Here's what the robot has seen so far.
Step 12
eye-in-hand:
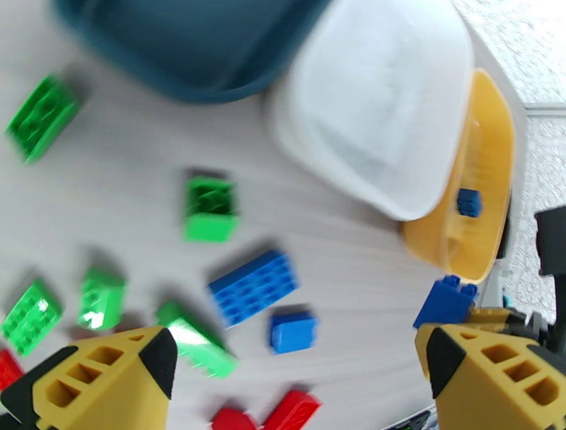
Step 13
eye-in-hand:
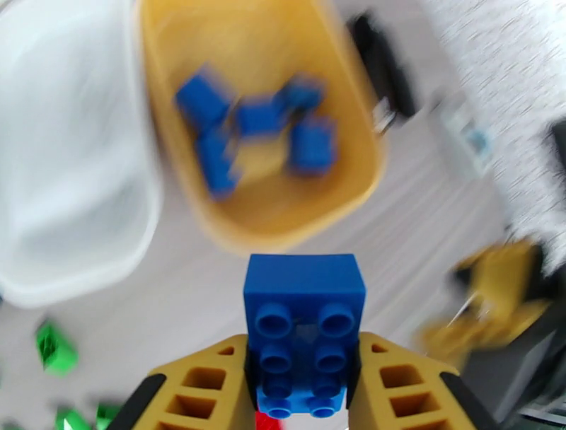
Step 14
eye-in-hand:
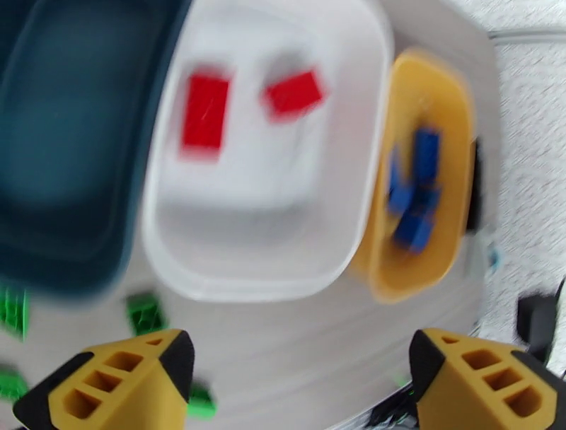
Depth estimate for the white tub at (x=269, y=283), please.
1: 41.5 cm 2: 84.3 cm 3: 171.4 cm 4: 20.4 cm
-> 4
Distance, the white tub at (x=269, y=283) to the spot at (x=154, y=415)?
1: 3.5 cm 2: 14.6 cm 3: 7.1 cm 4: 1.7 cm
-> 2
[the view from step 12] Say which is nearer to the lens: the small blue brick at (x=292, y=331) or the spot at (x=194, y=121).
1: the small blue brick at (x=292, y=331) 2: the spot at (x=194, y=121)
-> 2
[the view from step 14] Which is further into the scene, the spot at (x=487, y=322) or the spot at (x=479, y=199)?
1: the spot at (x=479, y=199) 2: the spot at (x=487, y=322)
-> 2
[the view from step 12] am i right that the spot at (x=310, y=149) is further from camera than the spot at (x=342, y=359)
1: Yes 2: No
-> 2
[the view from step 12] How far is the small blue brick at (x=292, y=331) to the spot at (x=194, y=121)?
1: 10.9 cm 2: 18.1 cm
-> 2
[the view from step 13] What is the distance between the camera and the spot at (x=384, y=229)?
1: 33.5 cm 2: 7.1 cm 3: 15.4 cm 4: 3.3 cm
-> 1
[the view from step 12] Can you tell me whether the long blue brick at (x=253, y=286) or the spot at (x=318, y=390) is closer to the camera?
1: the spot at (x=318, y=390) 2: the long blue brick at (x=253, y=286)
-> 2
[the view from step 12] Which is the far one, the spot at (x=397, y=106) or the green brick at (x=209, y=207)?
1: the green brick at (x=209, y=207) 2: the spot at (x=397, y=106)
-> 2
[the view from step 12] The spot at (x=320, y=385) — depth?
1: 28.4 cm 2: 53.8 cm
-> 1
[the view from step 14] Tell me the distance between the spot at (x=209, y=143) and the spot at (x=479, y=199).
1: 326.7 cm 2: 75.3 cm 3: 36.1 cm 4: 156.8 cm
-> 3
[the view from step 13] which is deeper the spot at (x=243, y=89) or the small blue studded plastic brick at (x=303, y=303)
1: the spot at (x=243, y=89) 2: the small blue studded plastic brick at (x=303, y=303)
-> 1
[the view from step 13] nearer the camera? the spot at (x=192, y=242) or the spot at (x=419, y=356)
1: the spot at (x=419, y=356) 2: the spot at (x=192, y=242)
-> 1
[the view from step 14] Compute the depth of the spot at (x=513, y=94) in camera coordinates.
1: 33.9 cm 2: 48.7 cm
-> 2
